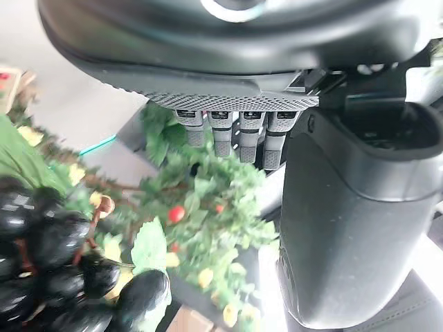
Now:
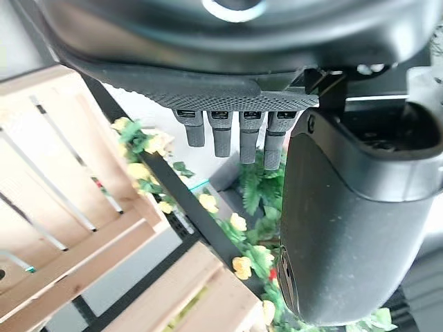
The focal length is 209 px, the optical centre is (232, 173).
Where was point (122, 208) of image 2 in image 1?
out of view
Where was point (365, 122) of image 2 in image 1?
on the gripper
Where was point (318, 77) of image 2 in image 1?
on the gripper
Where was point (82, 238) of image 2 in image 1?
out of view
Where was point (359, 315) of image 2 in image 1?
on the gripper
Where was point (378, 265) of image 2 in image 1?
on the gripper
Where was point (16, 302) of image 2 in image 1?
out of view
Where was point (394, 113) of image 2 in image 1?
on the gripper
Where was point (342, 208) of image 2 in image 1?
on the gripper
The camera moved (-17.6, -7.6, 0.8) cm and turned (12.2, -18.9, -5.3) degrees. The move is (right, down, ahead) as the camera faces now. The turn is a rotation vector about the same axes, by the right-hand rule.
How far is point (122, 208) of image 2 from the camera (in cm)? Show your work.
Match in image 1: out of view, so can't triangulate
Depth ~ 60.5 cm
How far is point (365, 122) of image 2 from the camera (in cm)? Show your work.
Match in image 1: it moves with the camera, so can't triangulate
Depth ~ 5.8 cm
